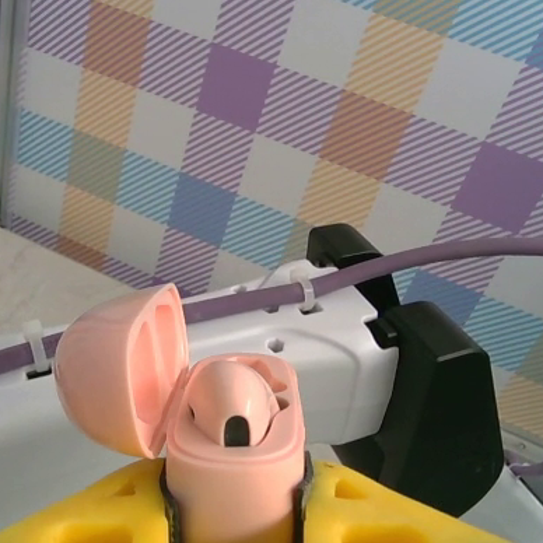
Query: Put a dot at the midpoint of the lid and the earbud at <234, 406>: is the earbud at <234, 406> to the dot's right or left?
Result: Right.
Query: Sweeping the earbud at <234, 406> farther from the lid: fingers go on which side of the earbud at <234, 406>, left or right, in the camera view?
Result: Left.
